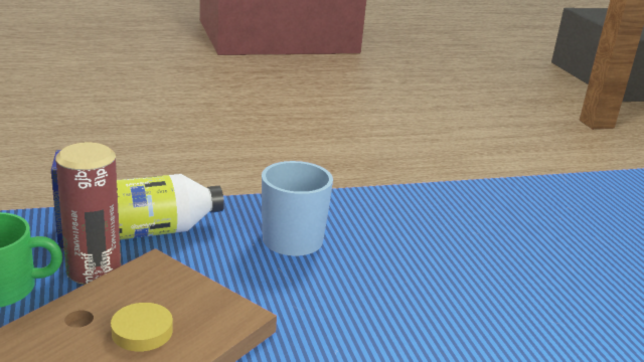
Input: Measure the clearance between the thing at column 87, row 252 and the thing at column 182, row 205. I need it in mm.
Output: about 7 millimeters
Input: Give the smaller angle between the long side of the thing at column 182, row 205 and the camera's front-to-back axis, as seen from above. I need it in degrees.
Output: about 66°
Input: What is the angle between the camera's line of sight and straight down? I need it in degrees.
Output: about 63°
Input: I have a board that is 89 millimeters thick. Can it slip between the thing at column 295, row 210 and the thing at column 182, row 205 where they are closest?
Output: no
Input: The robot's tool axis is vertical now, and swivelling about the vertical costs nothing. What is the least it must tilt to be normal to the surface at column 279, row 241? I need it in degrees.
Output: about 86°
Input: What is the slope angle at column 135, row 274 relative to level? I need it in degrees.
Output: about 0°
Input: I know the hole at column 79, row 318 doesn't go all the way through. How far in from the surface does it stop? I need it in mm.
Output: about 10 millimeters
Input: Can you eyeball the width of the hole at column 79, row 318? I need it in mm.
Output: about 24 millimeters
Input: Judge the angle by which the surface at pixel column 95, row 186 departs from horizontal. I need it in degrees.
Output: about 90°
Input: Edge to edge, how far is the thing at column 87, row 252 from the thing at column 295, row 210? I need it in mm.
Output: about 152 millimeters
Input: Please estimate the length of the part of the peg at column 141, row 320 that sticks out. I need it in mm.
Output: about 12 millimeters
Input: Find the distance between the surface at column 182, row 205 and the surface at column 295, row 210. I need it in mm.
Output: about 122 millimeters
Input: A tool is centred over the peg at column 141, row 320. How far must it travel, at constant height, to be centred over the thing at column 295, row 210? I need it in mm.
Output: about 237 millimeters
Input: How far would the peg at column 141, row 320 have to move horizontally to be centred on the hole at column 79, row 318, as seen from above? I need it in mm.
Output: about 59 millimeters
